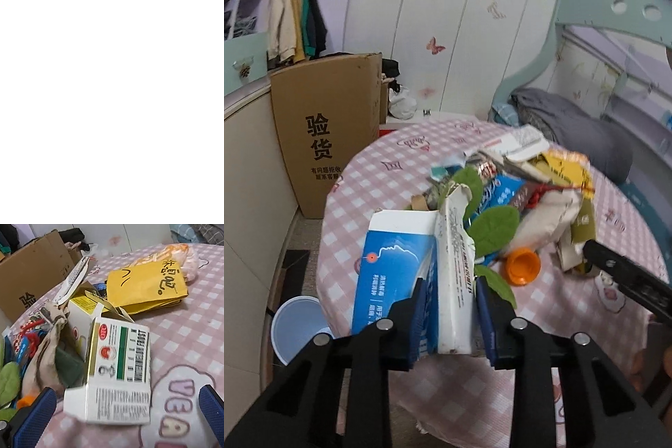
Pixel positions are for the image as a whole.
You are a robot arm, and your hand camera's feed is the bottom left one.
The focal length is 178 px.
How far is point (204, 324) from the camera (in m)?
0.171
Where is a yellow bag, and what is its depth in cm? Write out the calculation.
Location: (147, 287)
Opposite edges: (106, 296), (184, 277)
Size in pixels = √((184 − 106)² + (296 − 277)²) = 80 px
Physical size ≈ 9.0 cm
Depth = focal length × physical size ÷ size in pixels = 178 × 9.0 ÷ 80 = 20.0 cm
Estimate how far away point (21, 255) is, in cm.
67.8
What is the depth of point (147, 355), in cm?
13.9
